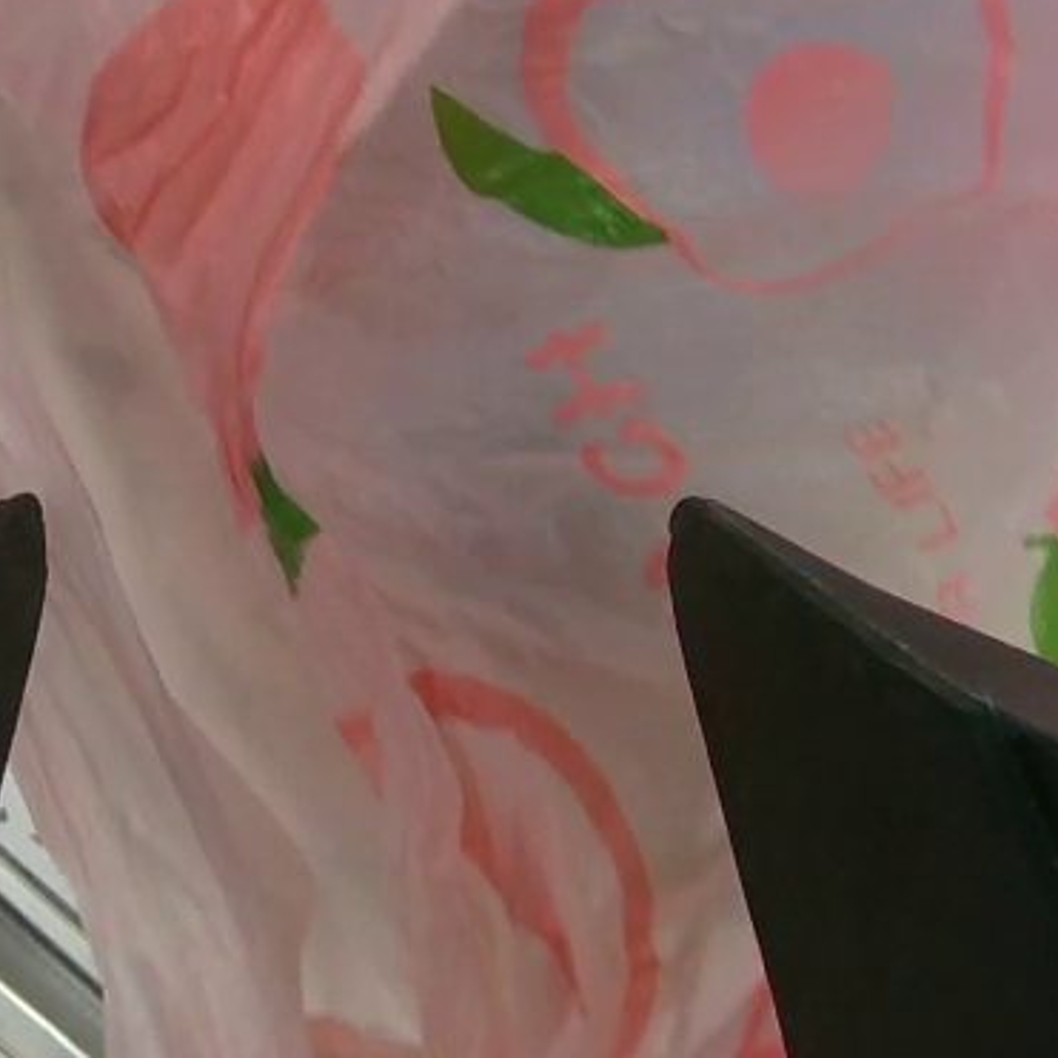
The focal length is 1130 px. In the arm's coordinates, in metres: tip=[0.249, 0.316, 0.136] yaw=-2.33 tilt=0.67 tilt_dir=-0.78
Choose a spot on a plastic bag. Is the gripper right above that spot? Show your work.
Plastic bag: pixel (372, 144)
Spot straight below the gripper: (352, 428)
Gap right in the picture ≈ 0.003 m
Gap up in the picture ≈ 0.050 m
Picture right, in the arm's axes = (cos(yaw), sin(yaw)) = (cos(-2.33), sin(-2.33)) = (-0.688, -0.725)
Picture up, in the arm's axes = (-sin(yaw), cos(yaw)) = (0.725, -0.688)
Move = gap right × picture right + gap up × picture up = 0.003 × (-0.688, -0.725) + 0.050 × (0.725, -0.688) = (0.034, -0.037) m
Goal = tip + move = (0.249, 0.316) + (0.034, -0.037) = (0.283, 0.279) m
Length of the move = √(0.034² + (-0.037)²) = 0.050 m
Lined up (within 0.02 m)? 0.050 ≥ 0.02, so no
